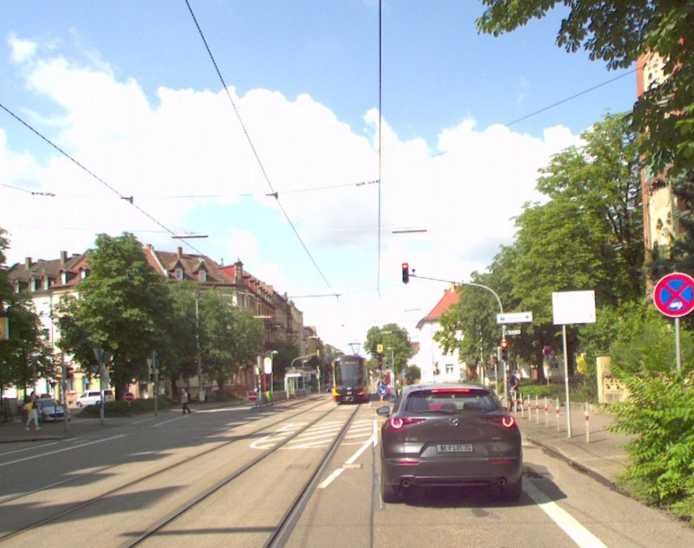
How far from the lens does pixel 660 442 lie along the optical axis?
7612mm

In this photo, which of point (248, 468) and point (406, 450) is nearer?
point (406, 450)

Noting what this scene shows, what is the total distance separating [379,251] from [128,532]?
14.1m

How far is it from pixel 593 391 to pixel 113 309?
35.7 m

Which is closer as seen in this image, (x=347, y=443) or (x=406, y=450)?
(x=406, y=450)

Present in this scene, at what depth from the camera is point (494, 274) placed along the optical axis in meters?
45.1

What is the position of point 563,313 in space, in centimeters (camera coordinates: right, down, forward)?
(529, 95, 1532)

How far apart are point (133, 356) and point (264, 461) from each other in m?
38.6

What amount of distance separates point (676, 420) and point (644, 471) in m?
0.77

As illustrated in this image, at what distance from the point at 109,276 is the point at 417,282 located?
27.5 metres

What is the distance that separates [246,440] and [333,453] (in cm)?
578

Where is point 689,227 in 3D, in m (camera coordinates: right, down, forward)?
(6.64, -0.88, 12.20)

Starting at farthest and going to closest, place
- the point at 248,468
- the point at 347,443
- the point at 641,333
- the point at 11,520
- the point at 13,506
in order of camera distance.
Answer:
the point at 641,333 > the point at 347,443 > the point at 248,468 > the point at 13,506 > the point at 11,520

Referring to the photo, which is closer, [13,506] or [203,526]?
[203,526]

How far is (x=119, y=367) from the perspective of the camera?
48498 mm

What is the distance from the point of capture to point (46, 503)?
927cm

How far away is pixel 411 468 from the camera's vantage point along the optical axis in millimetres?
7463

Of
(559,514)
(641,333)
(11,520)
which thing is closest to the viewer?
(559,514)

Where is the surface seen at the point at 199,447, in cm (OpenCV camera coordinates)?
(-379, 455, 1700)

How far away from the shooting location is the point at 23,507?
905 centimetres

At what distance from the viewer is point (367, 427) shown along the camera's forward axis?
70.0 feet

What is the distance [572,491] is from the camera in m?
8.37

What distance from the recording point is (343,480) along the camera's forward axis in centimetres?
972
